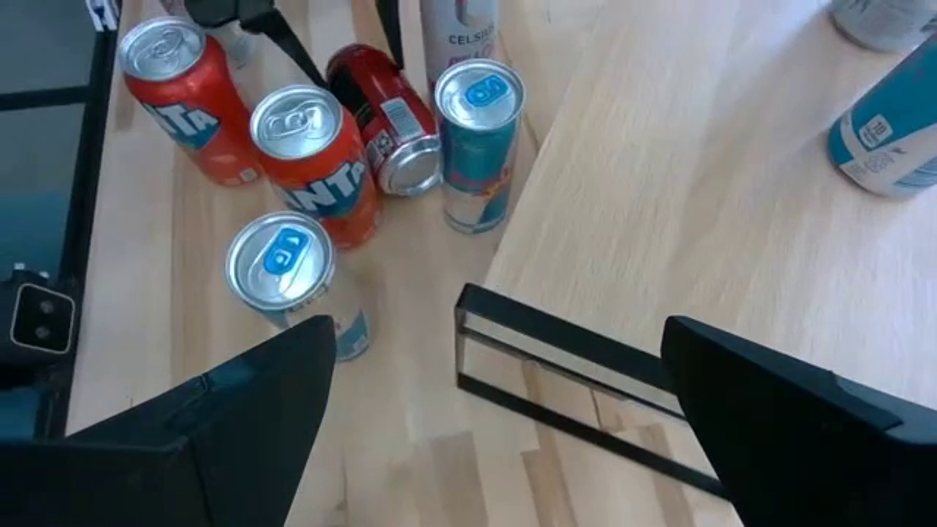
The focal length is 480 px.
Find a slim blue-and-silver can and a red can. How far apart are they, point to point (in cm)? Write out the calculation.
Slim blue-and-silver can: at (479, 87), depth: about 27.4 cm
Red can: at (173, 65), depth: about 29.6 cm
Offset in the image plane: about 19.3 cm
Depth offset = 29.6 - 27.4 = 2.2 cm
Total distance = sqrt(offset in the image plane^2 + depth offset^2) = sqrt(19.3^2 + 2.2^2) = 19.4 cm
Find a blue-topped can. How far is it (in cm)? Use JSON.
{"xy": [883, 133], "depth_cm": 21.1}
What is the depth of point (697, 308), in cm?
21.1
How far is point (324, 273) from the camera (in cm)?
22.9
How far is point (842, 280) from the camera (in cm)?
21.6
